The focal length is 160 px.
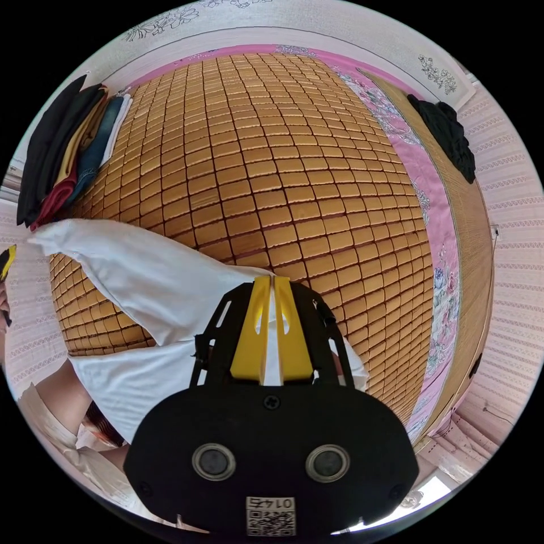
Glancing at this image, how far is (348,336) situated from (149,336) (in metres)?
0.254

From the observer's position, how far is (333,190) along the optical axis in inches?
6.73

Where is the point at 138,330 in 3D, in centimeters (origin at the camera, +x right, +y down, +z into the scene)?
(-17.0, 6.7, 15.1)

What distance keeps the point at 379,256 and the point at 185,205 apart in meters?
0.253

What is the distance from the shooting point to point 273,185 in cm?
16.2

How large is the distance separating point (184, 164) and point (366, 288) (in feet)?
0.918

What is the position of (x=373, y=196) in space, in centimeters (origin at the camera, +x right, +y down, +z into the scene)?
(14.4, -11.4, 18.1)

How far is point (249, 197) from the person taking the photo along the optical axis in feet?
0.523

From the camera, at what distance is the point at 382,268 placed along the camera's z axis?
0.604 ft

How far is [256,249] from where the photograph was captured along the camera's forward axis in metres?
0.163

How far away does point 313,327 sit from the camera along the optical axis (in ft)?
0.247

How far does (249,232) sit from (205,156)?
0.117m

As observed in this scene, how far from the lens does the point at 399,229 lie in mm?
189

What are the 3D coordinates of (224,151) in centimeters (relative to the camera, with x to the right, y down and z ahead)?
(-5.9, -15.4, 15.3)

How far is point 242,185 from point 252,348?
0.540 ft

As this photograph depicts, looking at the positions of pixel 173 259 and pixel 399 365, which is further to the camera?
pixel 399 365

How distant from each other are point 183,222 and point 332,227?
17.1cm

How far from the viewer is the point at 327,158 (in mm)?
169

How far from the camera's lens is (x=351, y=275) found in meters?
0.178
